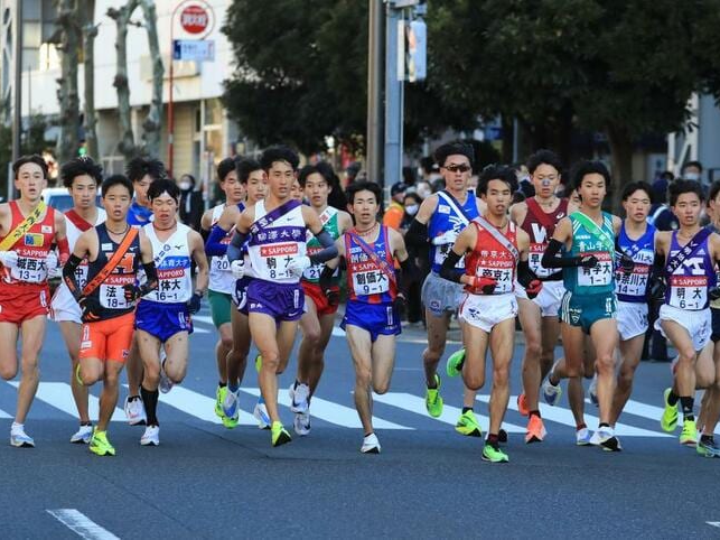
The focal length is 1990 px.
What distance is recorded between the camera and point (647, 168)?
57.6 m

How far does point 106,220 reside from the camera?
12.6 meters

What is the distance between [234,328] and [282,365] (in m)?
0.77

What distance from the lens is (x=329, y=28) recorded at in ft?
147

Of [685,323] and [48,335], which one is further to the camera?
[48,335]

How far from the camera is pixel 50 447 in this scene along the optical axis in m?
12.6

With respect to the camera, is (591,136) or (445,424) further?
(591,136)

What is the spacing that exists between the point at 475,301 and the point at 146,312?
82.6 inches

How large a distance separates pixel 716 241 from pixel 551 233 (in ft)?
4.00

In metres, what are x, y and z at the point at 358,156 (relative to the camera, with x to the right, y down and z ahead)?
(-0.03, -3.18, 55.60)

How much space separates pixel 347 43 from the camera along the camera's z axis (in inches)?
1757

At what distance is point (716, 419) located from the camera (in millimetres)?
13026

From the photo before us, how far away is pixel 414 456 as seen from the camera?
12.5 meters

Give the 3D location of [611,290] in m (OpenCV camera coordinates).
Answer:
(1.64, 0.13, 12.90)

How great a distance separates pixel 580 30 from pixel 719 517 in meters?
24.9

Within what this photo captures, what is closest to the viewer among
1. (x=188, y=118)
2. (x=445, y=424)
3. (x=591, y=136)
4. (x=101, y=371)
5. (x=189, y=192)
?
(x=101, y=371)

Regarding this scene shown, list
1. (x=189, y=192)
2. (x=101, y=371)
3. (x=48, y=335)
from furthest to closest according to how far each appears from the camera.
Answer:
(x=189, y=192)
(x=48, y=335)
(x=101, y=371)

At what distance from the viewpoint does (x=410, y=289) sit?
25525mm

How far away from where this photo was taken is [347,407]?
53.7 ft

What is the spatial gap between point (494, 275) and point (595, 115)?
23.1m

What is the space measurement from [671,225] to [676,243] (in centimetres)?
841

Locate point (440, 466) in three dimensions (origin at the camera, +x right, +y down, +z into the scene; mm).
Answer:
(486, 1186, 11979)

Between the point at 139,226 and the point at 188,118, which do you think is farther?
the point at 188,118
